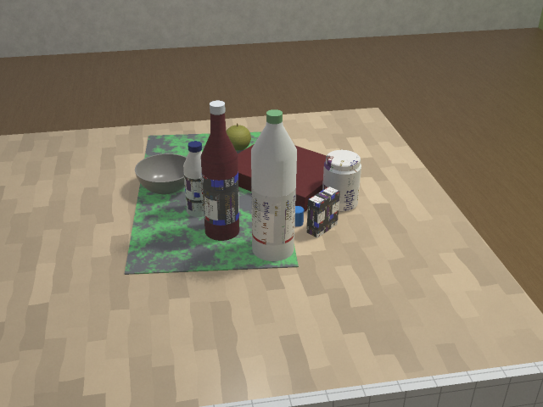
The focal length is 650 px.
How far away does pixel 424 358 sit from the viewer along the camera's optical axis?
110.6cm

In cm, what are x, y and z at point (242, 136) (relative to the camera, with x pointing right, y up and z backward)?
(-7.7, 17.7, -169.6)

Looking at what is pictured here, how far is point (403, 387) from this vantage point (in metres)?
0.906

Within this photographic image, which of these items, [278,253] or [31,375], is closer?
[31,375]

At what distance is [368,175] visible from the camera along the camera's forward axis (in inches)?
64.25

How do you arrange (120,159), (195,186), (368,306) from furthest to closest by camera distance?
(120,159) → (195,186) → (368,306)

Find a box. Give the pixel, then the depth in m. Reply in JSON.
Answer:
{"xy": [322, 212], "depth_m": 1.377}

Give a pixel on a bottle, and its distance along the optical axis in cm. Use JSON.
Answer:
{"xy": [193, 180], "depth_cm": 141.0}

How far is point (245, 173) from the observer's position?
1.550 m

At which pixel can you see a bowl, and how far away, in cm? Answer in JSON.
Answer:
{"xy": [161, 172], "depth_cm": 160.1}

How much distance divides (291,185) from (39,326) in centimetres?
53.4

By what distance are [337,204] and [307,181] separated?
136mm

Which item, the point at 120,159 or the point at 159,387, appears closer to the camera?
the point at 159,387

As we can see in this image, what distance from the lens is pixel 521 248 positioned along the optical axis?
258.5 cm

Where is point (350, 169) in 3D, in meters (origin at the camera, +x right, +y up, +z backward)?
(0.175, 0.076, -1.431)

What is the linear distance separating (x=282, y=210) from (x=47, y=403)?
542mm

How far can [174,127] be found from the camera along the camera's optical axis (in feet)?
6.108

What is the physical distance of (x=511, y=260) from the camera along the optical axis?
2514 millimetres

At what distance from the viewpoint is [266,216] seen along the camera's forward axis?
1269mm

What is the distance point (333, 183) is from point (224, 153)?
0.952 ft
